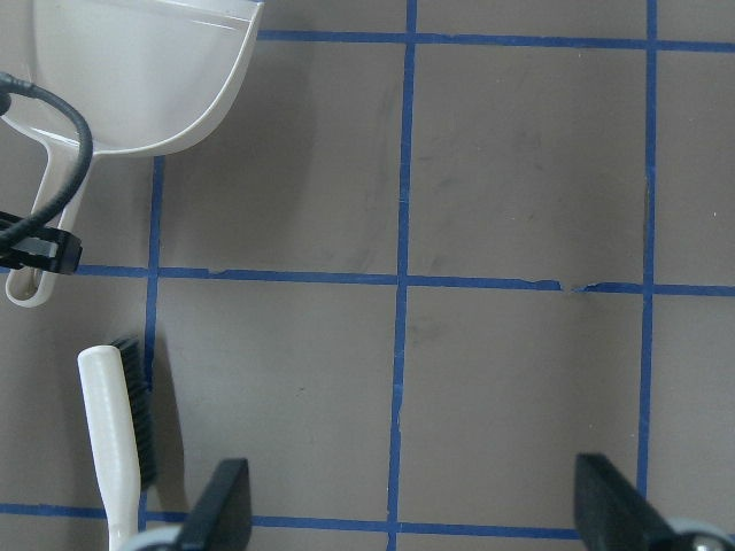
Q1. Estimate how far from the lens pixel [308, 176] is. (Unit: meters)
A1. 0.516

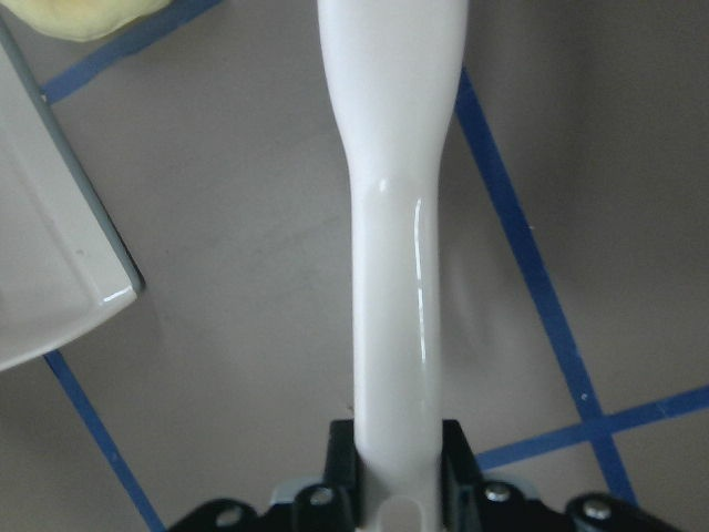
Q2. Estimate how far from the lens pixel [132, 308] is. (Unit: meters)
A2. 0.251

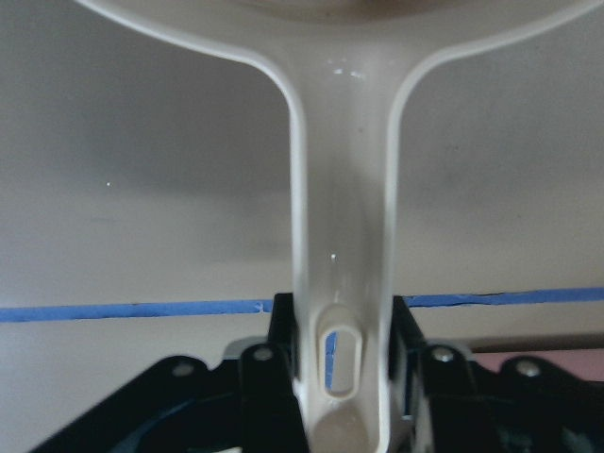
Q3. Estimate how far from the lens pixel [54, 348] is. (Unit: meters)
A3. 0.242

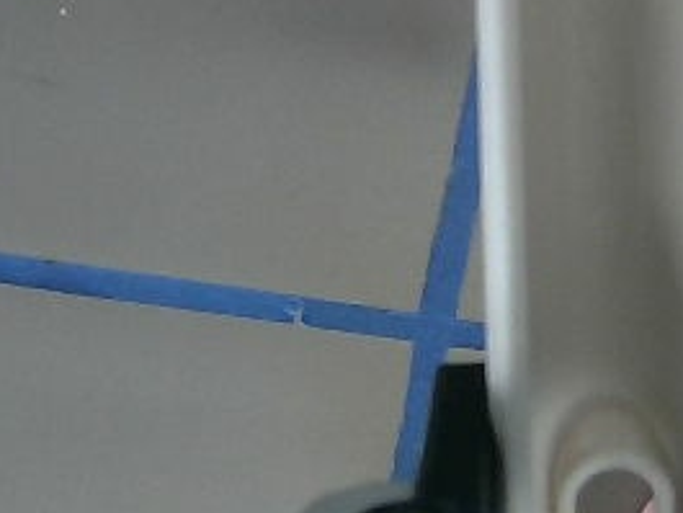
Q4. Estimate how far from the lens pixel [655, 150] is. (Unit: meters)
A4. 0.149

